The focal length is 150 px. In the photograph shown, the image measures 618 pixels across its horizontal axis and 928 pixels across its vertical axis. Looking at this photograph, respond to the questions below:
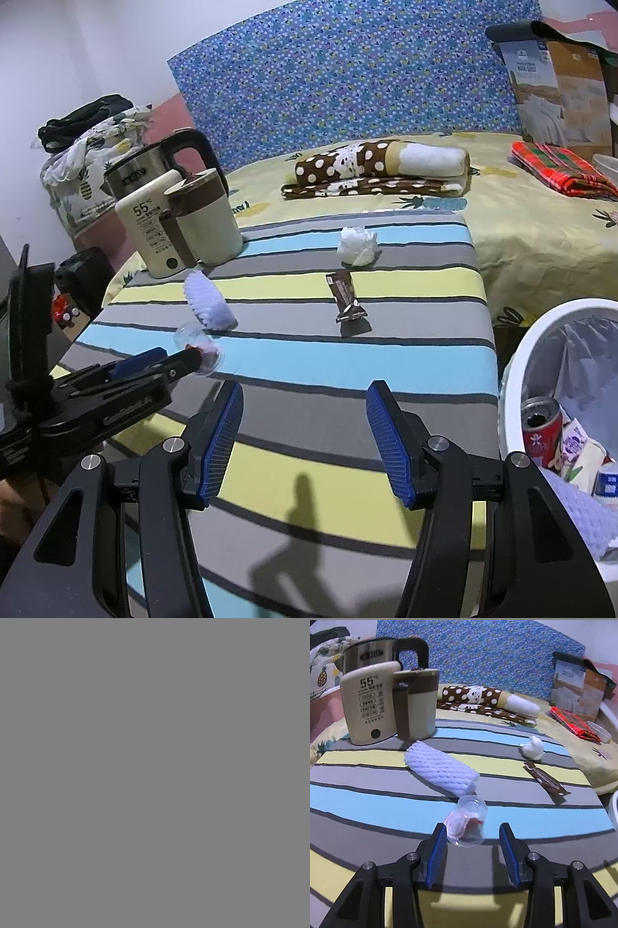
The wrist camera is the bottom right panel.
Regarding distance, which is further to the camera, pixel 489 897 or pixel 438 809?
pixel 438 809

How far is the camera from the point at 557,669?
0.94 m

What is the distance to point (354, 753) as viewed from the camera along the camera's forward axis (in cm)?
24.4

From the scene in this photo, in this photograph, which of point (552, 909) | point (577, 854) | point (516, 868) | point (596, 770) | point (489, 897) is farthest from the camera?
point (596, 770)

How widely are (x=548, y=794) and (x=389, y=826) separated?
0.21 m

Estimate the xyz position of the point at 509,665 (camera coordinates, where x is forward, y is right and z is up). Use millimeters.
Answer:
(1043, 369, 950)

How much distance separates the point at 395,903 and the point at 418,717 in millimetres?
265

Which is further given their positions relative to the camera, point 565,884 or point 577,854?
point 577,854

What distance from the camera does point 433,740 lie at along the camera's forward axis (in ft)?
0.95

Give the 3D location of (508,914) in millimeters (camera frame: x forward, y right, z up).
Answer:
(85, 36, -117)

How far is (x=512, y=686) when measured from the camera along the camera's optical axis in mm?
1170

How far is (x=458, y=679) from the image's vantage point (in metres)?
1.14

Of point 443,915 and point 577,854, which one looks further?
point 577,854

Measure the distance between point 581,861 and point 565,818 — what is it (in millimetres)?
65

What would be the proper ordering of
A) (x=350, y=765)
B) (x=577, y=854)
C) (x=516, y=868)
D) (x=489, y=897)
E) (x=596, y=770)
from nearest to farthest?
(x=516, y=868), (x=489, y=897), (x=577, y=854), (x=350, y=765), (x=596, y=770)

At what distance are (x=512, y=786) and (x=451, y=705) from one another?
568 mm

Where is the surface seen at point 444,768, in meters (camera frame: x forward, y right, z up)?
(0.178, -0.023, 0.006)

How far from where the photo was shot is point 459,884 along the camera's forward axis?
0.353ft

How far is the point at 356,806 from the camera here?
0.16 meters

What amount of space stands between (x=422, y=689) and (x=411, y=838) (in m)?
0.22

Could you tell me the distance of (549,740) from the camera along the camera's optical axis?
35.5 cm

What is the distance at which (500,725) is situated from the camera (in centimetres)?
37.8

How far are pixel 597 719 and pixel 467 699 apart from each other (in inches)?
46.99
